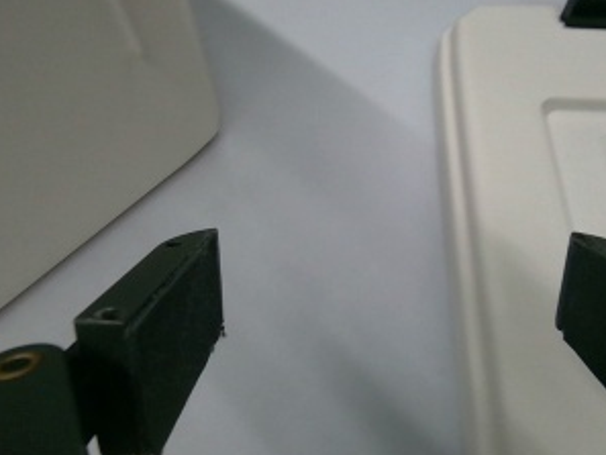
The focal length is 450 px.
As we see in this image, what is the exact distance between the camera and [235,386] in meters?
0.165

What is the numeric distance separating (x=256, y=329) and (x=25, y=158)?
0.095 metres

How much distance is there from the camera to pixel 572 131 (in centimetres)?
19.0

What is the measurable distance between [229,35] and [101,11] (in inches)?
4.64

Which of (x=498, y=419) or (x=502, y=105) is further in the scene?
(x=502, y=105)

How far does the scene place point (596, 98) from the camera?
0.183 m

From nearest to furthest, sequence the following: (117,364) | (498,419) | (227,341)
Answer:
(117,364) < (498,419) < (227,341)

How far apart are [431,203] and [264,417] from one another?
108 mm

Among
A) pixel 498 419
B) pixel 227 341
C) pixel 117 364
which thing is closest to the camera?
pixel 117 364

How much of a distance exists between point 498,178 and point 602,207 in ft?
0.156

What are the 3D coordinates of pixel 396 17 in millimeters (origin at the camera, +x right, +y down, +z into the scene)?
(53, -117, 241)

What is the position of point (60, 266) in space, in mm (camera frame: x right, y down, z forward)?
(-98, 16, 191)

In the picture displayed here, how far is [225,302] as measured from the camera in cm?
17.9

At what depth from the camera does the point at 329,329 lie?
170 mm

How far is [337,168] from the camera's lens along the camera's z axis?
0.201m

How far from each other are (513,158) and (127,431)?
0.161m

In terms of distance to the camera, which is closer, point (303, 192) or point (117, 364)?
point (117, 364)

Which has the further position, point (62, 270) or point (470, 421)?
point (62, 270)

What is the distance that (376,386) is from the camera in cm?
15.9

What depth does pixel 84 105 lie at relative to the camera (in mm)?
149

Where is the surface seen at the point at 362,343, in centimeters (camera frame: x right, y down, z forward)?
(2.3, 4.4, 16.6)

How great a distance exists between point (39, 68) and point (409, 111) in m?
0.150

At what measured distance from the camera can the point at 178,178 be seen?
20.5cm
